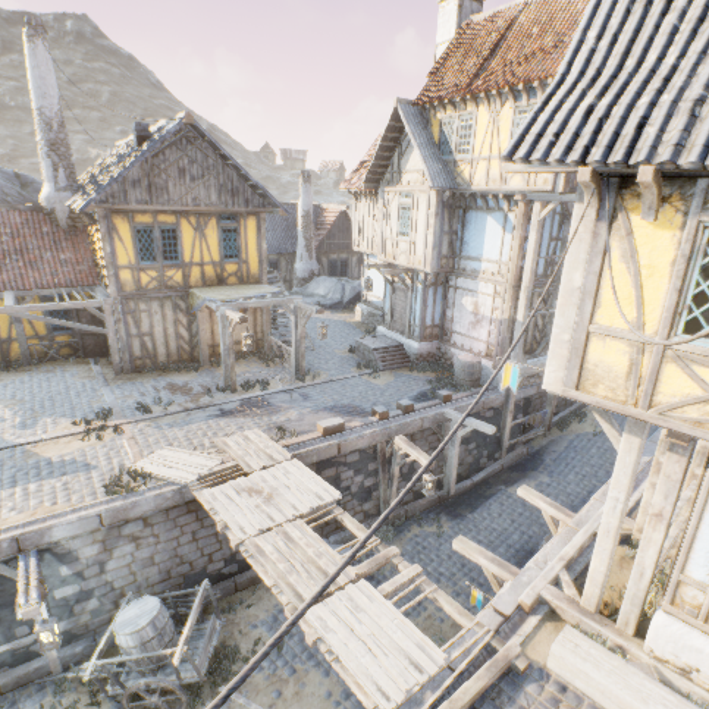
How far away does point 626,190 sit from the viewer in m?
5.56

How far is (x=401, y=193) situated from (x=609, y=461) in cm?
1329

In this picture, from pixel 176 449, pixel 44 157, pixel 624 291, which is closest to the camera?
pixel 624 291

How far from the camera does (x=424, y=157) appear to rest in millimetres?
17100

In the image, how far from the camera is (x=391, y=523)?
14.8 m

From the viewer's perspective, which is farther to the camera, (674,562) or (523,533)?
(523,533)

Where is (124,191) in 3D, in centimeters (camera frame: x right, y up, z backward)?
(-762, 537, -1625)

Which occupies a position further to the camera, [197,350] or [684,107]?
[197,350]

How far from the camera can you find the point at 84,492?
10872 millimetres

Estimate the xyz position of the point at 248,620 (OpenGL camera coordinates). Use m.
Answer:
(-2.59, -6.57, -11.37)

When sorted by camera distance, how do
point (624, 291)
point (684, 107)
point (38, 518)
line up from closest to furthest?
point (684, 107), point (624, 291), point (38, 518)

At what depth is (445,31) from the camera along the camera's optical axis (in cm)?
1897

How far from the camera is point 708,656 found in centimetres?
608

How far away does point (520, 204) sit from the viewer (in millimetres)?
15494

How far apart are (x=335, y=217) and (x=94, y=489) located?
82.9 feet

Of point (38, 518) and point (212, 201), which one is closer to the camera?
point (38, 518)

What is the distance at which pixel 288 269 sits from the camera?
32.8 m

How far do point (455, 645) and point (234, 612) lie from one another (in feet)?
21.8

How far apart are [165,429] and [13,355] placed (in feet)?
30.0

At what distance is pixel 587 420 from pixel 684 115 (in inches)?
677

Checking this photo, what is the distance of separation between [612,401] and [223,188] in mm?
15961

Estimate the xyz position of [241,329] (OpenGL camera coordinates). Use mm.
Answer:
(-4725, 997, -20116)

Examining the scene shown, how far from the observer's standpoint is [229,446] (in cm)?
1243
